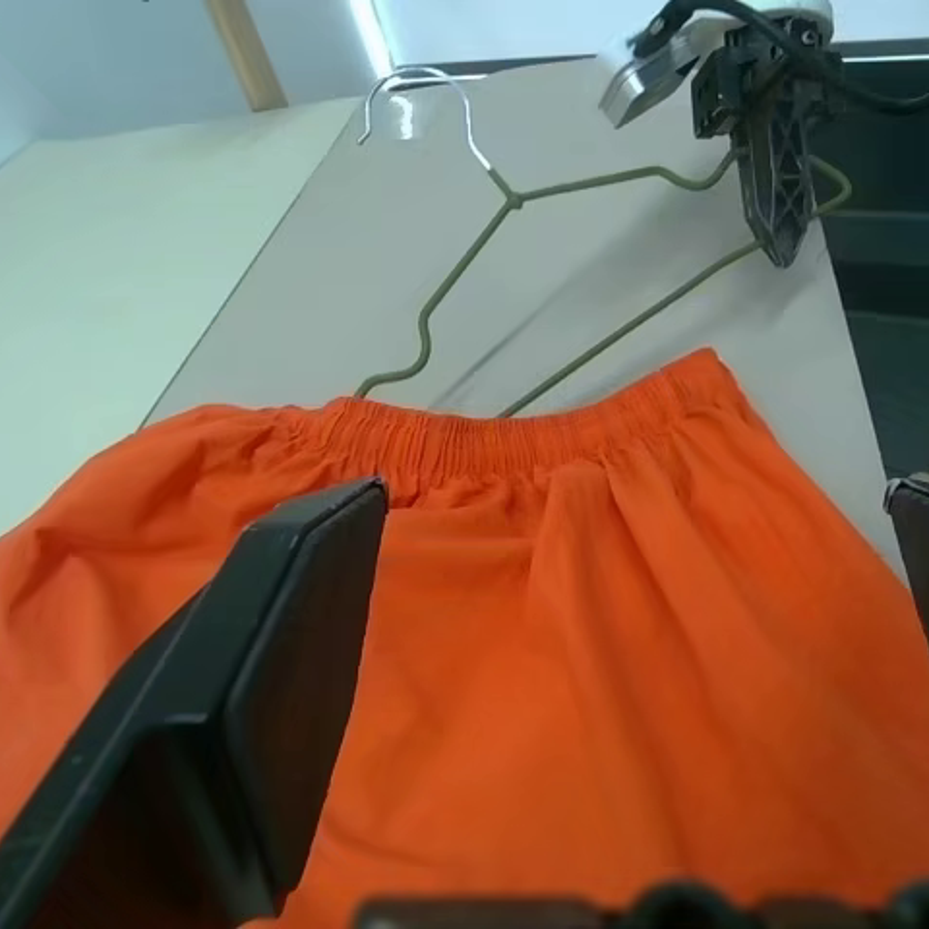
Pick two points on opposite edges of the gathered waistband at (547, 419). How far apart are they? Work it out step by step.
Real size: about 18.4 cm
Opposite edges: (324, 450), (740, 393)
Size in pixels = sqrt((740 - 324)^2 + (450 - 393)^2) = 420 px
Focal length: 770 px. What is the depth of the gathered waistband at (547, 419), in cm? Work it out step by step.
Depth = focal length * real size / size in pixels = 770 * 18.4 / 420 = 33.7 cm
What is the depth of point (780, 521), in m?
0.28
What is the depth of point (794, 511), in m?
0.28
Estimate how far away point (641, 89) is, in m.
0.36
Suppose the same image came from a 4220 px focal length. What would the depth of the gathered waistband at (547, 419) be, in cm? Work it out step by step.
Depth = focal length * real size / size in pixels = 4220 * 18.4 / 420 = 184.9 cm
